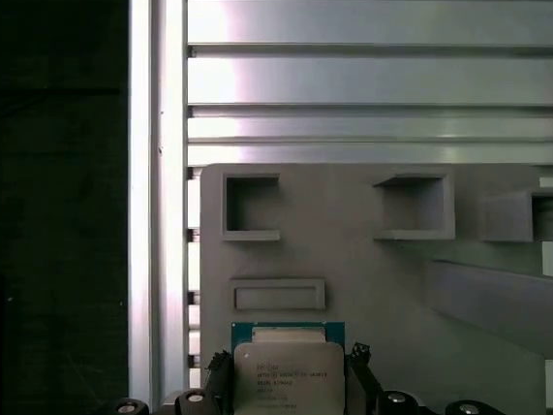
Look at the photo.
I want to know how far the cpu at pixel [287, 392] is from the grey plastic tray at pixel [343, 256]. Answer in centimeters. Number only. 11.1
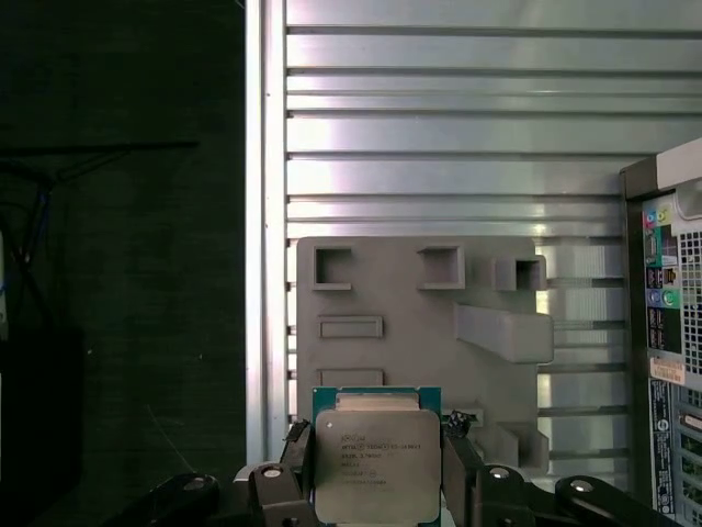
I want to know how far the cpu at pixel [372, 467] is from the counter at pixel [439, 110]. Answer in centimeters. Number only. 34.5
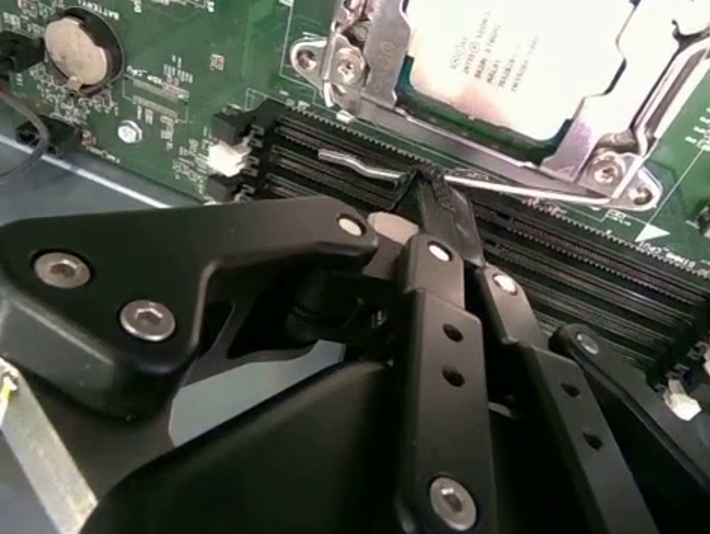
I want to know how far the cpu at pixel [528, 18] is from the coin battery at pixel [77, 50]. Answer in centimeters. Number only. 12.8
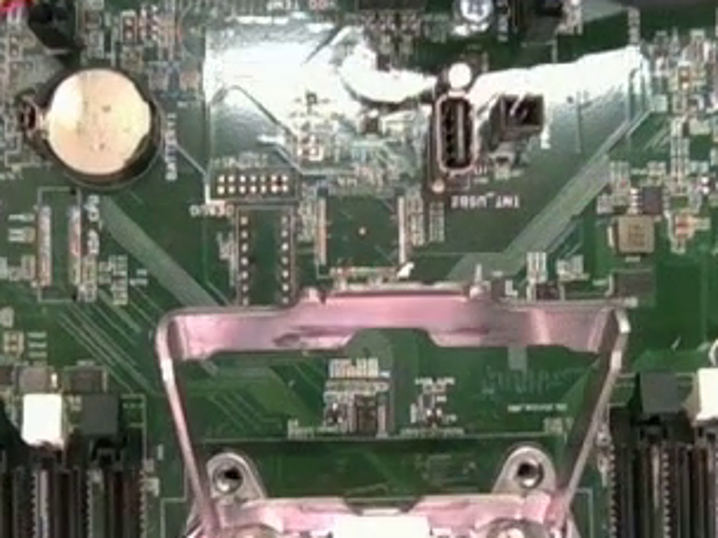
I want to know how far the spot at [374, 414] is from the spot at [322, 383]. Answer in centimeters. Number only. 1.1
